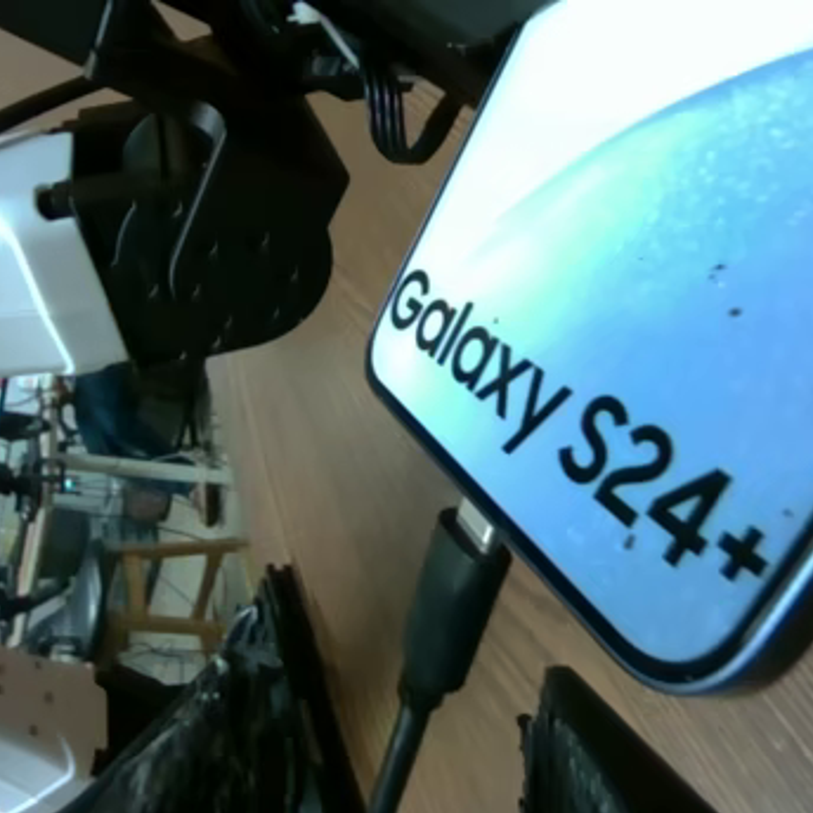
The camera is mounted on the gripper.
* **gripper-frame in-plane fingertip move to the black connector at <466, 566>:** right 0.7 centimetres, then up 1.8 centimetres
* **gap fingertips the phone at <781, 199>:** 6.9 centimetres
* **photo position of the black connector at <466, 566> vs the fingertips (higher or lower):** higher
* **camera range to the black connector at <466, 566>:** 9.1 centimetres
